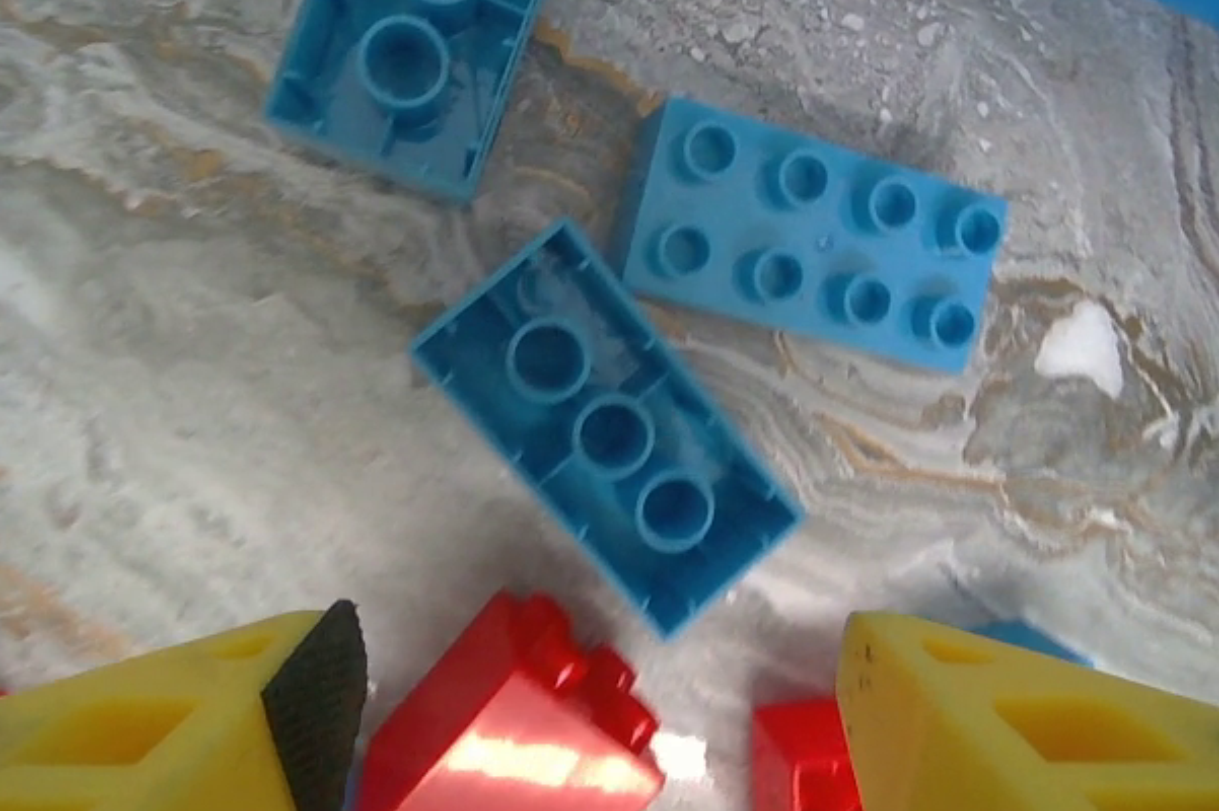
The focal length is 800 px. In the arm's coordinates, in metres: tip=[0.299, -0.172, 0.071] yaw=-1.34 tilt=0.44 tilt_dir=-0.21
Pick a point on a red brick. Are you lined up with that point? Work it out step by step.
Red brick: pixel (504, 741)
Spot straight below the gripper: (534, 529)
Error right in the picture ≈ -0.008 m
Error up in the picture ≈ -0.025 m
Picture right, in the arm's axes = (cos(yaw), sin(yaw)) = (cos(-1.34), sin(-1.34)) = (0.229, -0.973)
Picture up, in the arm's axes = (-sin(yaw), cos(yaw)) = (0.973, 0.229)
Move = error right × picture right + error up × picture up = -0.008 × (0.229, -0.973) + (-0.025) × (0.973, 0.229) = (-0.026, 0.002) m
Goal = tip + move = (0.299, -0.172) + (-0.026, 0.002) = (0.273, -0.170) m
Length of the move = √((-0.026)² + 0.002²) = 0.026 m
Lined up (within 0.02 m)? 0.026 ≥ 0.02, so no
